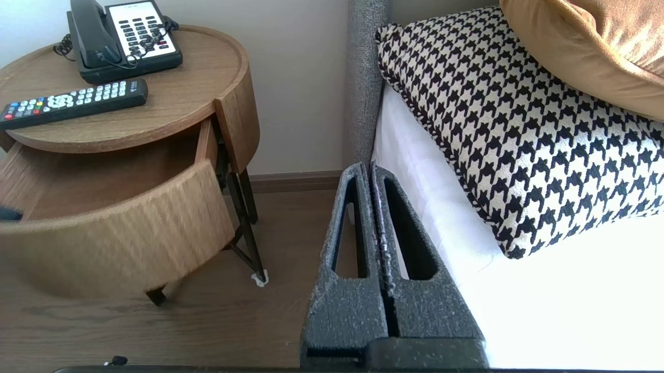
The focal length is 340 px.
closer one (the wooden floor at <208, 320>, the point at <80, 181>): The point at <80, 181>.
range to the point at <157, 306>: 809mm.
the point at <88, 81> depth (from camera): 446mm.
